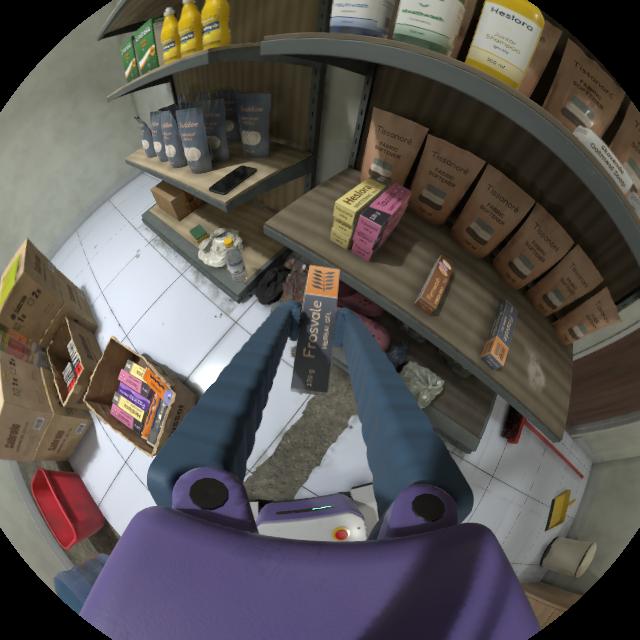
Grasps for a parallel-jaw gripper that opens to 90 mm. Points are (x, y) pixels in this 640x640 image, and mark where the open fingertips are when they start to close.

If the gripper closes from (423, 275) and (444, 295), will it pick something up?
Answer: Yes

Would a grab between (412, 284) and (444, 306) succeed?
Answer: Yes

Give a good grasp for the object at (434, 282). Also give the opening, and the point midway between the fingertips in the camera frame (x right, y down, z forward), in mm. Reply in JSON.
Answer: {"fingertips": [[422, 276], [445, 292]], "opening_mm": 60, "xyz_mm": [244, -75, 447]}

